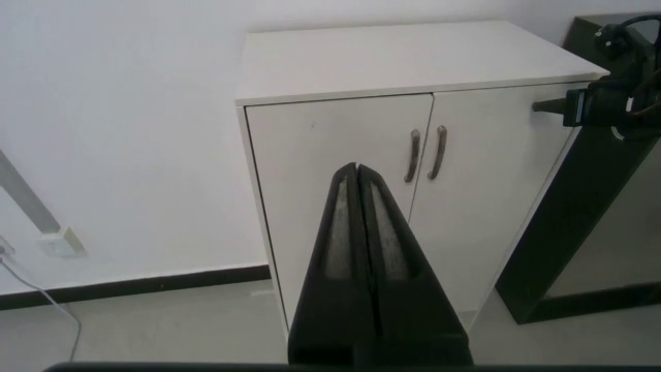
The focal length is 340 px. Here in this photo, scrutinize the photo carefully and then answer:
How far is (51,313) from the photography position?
3.844 ft

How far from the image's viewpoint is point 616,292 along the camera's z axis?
3.572 ft

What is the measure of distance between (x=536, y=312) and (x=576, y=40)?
813 mm

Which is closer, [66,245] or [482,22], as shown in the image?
[482,22]

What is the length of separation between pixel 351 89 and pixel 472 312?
0.85 metres

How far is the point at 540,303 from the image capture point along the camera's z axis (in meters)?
1.04

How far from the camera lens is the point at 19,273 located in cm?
108.2

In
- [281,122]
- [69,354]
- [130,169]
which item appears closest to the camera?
[281,122]

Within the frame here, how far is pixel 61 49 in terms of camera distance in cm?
68.9

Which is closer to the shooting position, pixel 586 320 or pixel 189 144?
pixel 189 144

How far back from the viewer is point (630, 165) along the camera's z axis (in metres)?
0.69

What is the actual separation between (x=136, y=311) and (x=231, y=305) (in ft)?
1.08

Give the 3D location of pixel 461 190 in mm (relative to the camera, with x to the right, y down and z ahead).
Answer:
(260, 0, 652)

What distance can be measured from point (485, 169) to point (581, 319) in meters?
0.93

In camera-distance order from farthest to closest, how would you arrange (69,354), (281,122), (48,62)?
1. (69,354)
2. (48,62)
3. (281,122)

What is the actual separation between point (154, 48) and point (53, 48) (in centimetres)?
19.5

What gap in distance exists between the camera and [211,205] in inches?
39.57

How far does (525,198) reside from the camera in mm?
698

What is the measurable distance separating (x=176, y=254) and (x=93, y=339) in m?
0.39

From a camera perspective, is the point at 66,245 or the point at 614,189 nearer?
the point at 614,189

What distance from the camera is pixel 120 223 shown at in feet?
3.29

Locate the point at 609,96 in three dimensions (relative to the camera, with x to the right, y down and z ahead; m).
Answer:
(0.392, -0.130, 0.460)

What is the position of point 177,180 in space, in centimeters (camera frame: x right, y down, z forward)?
(-41.5, -2.9, 93.1)
